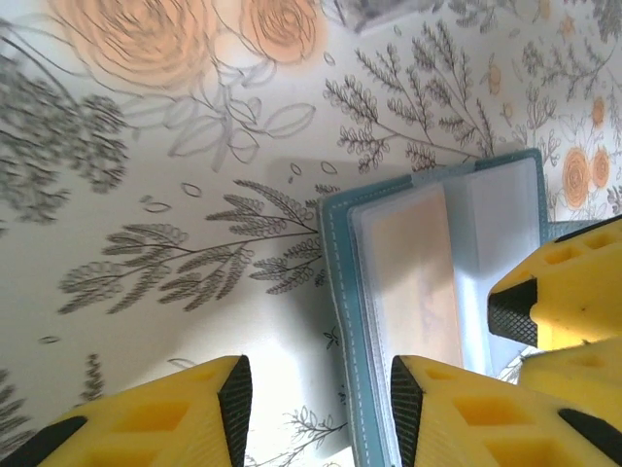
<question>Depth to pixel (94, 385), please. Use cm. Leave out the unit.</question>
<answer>9.3</answer>
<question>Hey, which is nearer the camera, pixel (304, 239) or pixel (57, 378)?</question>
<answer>pixel (57, 378)</answer>
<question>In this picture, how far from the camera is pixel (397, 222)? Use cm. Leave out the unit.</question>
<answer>12.6</answer>
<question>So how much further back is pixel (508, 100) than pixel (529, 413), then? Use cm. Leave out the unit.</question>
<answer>13.2</answer>
